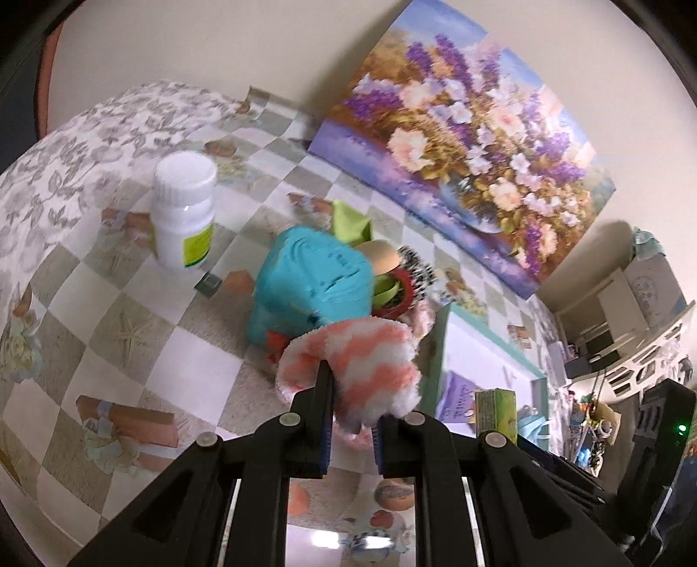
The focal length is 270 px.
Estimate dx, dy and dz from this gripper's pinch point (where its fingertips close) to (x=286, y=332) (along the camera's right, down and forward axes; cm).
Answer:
(-4.2, -1.2, 5.2)

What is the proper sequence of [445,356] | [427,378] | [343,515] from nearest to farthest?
1. [343,515]
2. [427,378]
3. [445,356]

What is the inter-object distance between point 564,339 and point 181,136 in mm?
1036

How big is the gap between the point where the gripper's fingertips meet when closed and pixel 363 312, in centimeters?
6.3

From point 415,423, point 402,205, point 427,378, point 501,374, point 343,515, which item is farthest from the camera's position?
point 402,205

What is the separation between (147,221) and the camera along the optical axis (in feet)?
0.723

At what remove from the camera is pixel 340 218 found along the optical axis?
266 mm

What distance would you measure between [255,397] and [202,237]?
5.48 inches

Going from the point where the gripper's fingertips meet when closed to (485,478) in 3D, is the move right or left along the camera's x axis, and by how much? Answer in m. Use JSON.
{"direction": "right", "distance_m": 0.038}

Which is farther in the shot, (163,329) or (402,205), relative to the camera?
(402,205)

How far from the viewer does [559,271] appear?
1.907ft

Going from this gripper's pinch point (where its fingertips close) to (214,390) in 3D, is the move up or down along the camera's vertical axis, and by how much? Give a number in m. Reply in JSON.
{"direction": "down", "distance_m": 0.038}

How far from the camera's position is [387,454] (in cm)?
6.5

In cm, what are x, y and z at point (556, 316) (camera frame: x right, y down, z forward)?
(67.5, 5.5, 66.7)

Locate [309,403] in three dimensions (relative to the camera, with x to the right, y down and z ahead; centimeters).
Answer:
(-1.2, 3.4, 8.4)

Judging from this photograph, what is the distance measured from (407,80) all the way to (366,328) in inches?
17.38

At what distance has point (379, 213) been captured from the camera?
1.360ft

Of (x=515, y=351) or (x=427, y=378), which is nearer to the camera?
(x=427, y=378)

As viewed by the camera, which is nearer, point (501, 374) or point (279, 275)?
point (279, 275)

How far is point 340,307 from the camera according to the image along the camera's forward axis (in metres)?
0.179

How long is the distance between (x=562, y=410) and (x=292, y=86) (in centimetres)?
93.0

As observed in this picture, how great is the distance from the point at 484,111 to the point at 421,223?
25.1 cm

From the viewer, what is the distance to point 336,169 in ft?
1.405

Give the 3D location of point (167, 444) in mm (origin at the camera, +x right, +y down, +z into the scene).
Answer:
(-136, 109, 146)

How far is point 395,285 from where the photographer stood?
0.249 metres

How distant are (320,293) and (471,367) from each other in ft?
0.895

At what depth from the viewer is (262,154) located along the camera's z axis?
0.360 m
